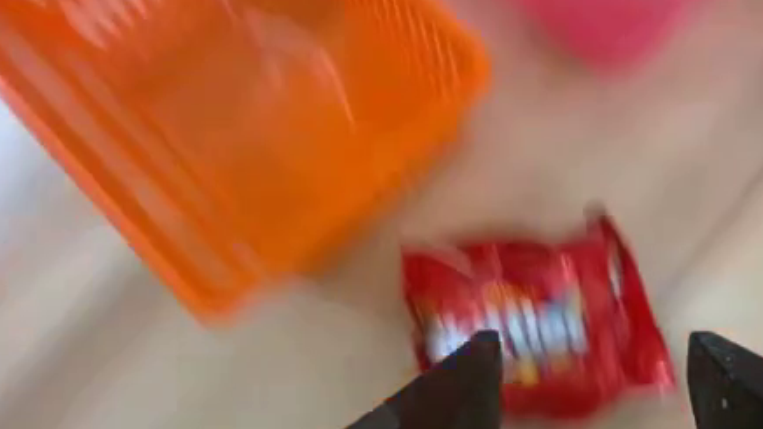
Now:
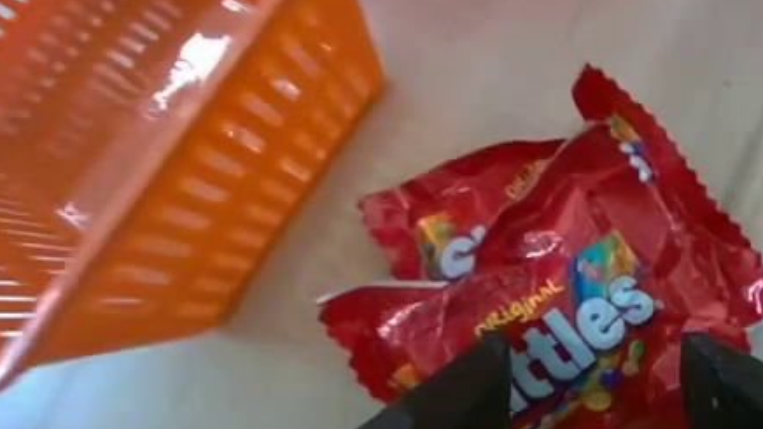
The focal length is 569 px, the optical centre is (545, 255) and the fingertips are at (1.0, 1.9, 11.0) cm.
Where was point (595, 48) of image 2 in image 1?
[612, 166]
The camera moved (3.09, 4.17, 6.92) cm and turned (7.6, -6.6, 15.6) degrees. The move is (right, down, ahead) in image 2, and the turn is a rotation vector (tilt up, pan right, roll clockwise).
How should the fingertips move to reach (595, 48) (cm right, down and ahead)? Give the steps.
Match in image 1: (612, 166)
Lens distortion: small
Corrected for the turn = (612, 166) rotated by (-7.6, 6.6, -15.6) degrees = (661, 217)
Shift in y = 217 - 48 = 169 px
Pixels from centre = 217 - 255 = -38 px
Depth = (focal length * move down - pixels from centre * move ahead) / shift = (569 * 4.17 - (-38) * 6.92) / 169 = (2372.73 - (-262.96)) / 169 = 2635.69 / 169 = 15.6 cm
Right of the camera = (x - centre x) * depth / focal length = (595 - 545) * 15.6 / 569 = 1.4 cm
Down from the camera = (y - centre y) * depth / focal length = (48 - 255) * 15.6 / 569 = -5.7 cm
Offset = (right, down, depth) - fingertips = (1.4, -5.7, 15.6) - (1.0, 1.9, 11.0) = (0.4, -7.6, 4.6) cm
Is that point where the fingertips would close? no
